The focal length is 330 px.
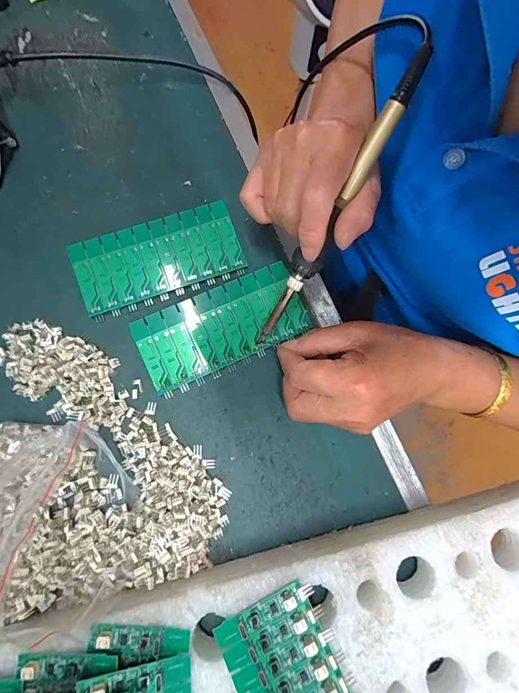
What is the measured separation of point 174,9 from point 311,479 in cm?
48.5

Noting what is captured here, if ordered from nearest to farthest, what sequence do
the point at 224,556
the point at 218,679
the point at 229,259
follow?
the point at 218,679
the point at 224,556
the point at 229,259

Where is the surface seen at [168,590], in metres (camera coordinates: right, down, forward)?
(-0.063, 0.167, 0.224)

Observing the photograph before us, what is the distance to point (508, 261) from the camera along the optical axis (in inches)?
8.15

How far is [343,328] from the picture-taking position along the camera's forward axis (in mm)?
243

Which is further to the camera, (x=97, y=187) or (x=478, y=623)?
(x=97, y=187)

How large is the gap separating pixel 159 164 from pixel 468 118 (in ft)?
0.817

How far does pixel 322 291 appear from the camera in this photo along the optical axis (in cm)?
29.1

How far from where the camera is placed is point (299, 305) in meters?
0.284

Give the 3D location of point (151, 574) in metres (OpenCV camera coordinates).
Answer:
(-0.077, 0.161, 0.232)

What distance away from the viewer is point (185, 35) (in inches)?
13.38

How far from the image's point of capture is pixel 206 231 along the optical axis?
28.7 centimetres

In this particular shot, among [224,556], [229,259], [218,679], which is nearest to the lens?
[218,679]

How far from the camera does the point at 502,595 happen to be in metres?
0.219

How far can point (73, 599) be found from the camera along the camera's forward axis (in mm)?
235

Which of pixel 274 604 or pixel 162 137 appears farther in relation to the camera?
pixel 162 137

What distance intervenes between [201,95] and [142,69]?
0.205 feet

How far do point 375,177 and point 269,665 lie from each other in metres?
0.324

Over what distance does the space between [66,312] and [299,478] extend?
238 mm

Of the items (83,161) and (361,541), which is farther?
(83,161)

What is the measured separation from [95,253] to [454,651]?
0.390 m

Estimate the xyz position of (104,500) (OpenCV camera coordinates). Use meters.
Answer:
(-0.117, 0.116, 0.246)

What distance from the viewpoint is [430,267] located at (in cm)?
25.9
